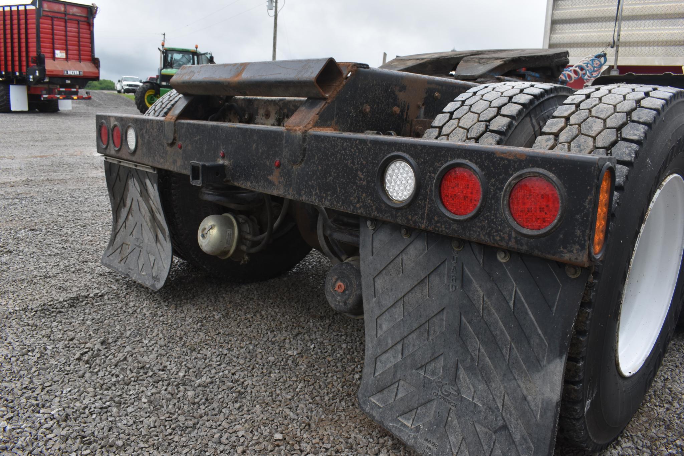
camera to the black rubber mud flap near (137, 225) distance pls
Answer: 4131 millimeters.
